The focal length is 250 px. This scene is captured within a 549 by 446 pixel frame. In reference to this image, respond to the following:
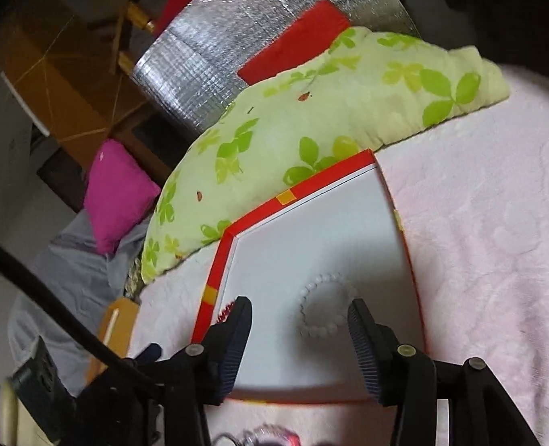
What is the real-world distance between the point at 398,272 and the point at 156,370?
0.192 meters

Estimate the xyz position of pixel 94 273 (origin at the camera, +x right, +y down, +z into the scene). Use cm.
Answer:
(-68.9, 17.5, 74.6)

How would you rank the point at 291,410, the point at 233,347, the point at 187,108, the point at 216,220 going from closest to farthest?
the point at 233,347, the point at 291,410, the point at 216,220, the point at 187,108

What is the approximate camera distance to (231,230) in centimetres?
41.6

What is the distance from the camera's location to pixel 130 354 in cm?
48.6

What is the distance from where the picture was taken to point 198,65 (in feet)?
2.587

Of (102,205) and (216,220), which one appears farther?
(102,205)

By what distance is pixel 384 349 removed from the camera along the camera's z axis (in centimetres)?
7.0

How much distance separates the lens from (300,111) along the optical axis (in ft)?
1.068

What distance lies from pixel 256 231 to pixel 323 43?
642 millimetres

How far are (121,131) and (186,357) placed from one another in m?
1.046

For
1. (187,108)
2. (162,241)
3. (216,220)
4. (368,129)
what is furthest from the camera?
(187,108)

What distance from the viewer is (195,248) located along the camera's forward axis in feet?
1.687

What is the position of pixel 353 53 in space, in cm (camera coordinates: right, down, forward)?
(13.5, -31.3, 35.9)

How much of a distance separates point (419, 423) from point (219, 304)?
0.327m

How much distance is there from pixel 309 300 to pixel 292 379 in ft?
0.262

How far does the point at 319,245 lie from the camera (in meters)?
0.275

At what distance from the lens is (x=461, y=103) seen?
0.226 m

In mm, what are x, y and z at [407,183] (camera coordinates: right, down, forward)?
(149, -47, 250)

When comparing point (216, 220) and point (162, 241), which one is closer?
point (216, 220)

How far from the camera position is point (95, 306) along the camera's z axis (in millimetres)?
681

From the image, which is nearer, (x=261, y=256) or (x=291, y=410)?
(x=291, y=410)

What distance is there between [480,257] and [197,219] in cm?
44.6
